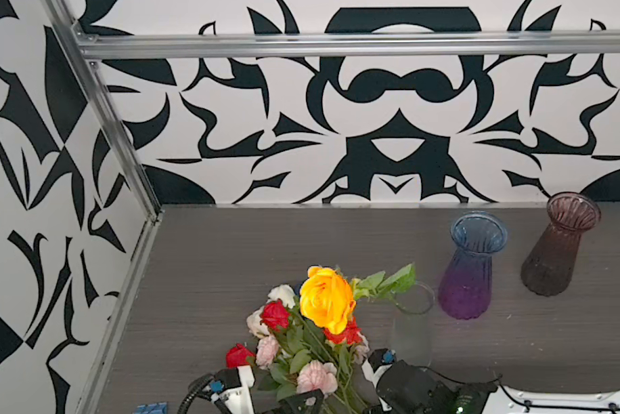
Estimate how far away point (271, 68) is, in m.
1.02
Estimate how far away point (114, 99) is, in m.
1.06
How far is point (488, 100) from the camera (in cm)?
108.1
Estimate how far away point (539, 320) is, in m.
1.05
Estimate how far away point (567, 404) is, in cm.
53.7
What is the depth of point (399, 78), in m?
1.04
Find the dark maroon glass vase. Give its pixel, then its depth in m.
(547, 266), 1.022 m
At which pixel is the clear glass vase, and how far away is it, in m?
(412, 327), 0.885 m
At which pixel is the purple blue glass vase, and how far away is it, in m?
(477, 236), 0.938 m
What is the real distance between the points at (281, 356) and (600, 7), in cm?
85.7
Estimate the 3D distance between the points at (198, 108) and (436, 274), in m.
0.61
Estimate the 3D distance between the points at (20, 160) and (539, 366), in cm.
97.7
